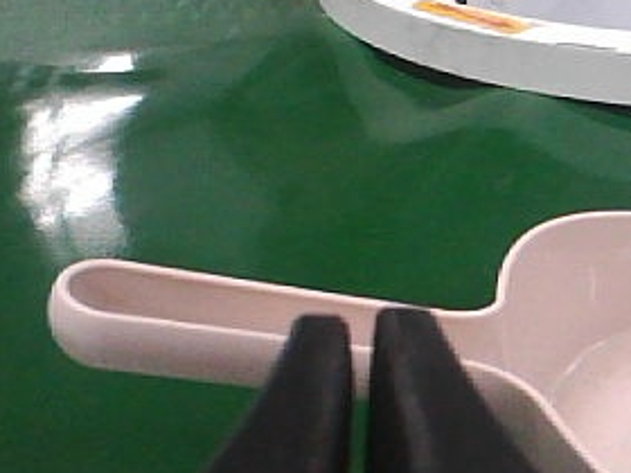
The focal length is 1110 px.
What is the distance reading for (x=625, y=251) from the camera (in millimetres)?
407

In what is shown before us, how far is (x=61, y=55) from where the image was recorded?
0.75 meters

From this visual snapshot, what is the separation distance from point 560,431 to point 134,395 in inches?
7.17

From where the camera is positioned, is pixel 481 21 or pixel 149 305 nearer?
pixel 149 305

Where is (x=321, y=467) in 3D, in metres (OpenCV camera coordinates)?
(0.001, 0.018, 0.093)

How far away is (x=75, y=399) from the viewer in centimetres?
41.2

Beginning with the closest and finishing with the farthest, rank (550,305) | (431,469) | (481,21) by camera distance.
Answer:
(431,469) → (550,305) → (481,21)

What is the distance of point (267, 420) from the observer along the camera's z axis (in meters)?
0.10

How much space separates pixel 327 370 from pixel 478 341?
0.21 metres

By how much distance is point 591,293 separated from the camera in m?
0.40

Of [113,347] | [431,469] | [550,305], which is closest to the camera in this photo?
[431,469]

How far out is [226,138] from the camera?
0.61m

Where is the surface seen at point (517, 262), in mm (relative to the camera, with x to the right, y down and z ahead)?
(64, 8, 356)

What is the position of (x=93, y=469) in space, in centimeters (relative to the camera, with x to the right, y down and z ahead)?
(-7.2, 7.5, 37.9)

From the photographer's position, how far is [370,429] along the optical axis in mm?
260

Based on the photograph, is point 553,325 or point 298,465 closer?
point 298,465

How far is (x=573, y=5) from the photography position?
1.12 meters

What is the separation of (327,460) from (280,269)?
396mm

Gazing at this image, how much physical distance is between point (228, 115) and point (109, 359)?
0.37 meters

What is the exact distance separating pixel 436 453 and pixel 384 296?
0.37 meters

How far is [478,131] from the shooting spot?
1.976 ft

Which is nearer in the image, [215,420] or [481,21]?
[215,420]

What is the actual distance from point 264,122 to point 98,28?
231 millimetres
